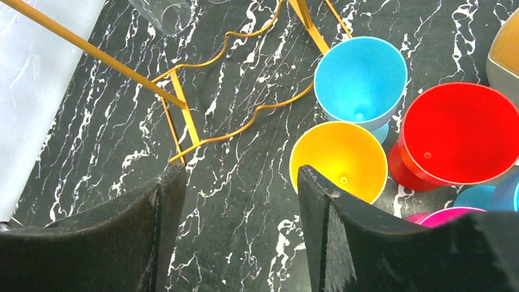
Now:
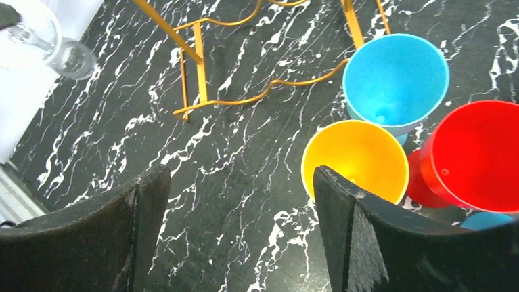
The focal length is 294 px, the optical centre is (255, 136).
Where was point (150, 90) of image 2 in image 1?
[141, 125]
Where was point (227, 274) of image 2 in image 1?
[241, 291]
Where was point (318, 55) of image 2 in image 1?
[293, 67]
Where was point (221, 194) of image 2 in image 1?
[224, 214]
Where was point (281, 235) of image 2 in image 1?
[288, 243]
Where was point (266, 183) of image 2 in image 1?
[264, 196]
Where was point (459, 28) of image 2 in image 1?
[417, 21]
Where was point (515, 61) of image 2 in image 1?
[472, 43]
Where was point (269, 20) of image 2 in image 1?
[242, 42]
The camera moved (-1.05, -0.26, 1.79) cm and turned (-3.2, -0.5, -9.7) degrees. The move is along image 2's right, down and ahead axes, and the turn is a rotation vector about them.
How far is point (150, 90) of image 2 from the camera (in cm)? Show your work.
In image 1: (141, 125)
Lens distortion: small
With the camera's turn undone = (141, 125) rotated by (3.2, 0.5, 9.7) degrees = (148, 90)
Shift in x = 148 - 150 = -2 px, too small to triangulate
Depth: about 53.8 cm
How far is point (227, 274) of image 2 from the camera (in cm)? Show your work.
In image 1: (241, 291)
Lens distortion: small
With the camera's turn undone = (241, 291) rotated by (3.2, 0.5, 9.7) degrees = (220, 266)
Shift in y = 266 - 274 = -8 px, too small to triangulate
Depth: about 41.4 cm
